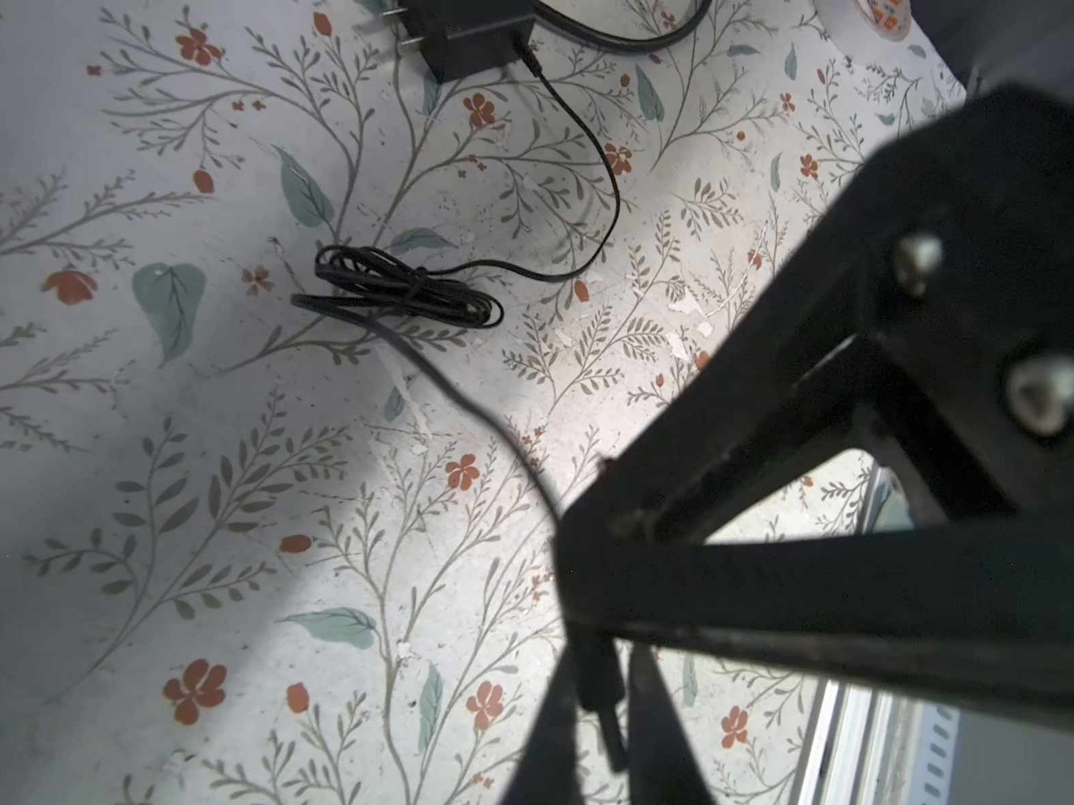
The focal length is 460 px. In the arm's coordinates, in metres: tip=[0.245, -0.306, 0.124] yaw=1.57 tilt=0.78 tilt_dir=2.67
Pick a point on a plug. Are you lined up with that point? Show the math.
Plug: at (602, 694)
Going straight down, the gripper lands at: (490, 591)
Gap right in the picture ≈ -0.008 m (as if seen from straight overhead; perspective puts the point's pixel right of the landing spot)
Gap up in the picture ≈ 0.002 m
Picture right, in the arm's axes = (cos(yaw), sin(yaw)) = (cos(1.57), sin(1.57)) = (0.001, 1.000)
Picture up, in the arm's axes = (-sin(yaw), cos(yaw)) = (-1.000, 0.001)
Move = gap right * picture right + gap up * picture up = -0.008 * (0.001, 1.000) + 0.002 * (-1.000, 0.001) = (-0.002, -0.008) m
New position = tip + move = (0.245, -0.306) + (-0.002, -0.008) = (0.243, -0.314) m
Length of the move = sqrt((-0.002)^2 + (-0.008)^2) = 0.008 m
Lined up (within 0.02 m)? 0.008 < 0.02, so yes
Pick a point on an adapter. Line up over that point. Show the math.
Adapter: at (467, 34)
Going straight down, the gripper lands at: (490, 591)
Gap right in the picture ≈ -0.027 m
Gap up in the picture ≈ 0.219 m
Picture right, in the arm's axes = (cos(yaw), sin(yaw)) = (cos(1.57), sin(1.57)) = (0.001, 1.000)
Picture up, in the arm's axes = (-sin(yaw), cos(yaw)) = (-1.000, 0.001)
Move = gap right * picture right + gap up * picture up = -0.027 * (0.001, 1.000) + 0.219 * (-1.000, 0.001) = (-0.219, -0.027) m
New position = tip + move = (0.245, -0.306) + (-0.219, -0.027) = (0.026, -0.333) m
Length of the move = sqrt((-0.219)^2 + (-0.027)^2) = 0.221 m
Lined up before moving (within 0.02 m)? 0.221 >= 0.02, so no
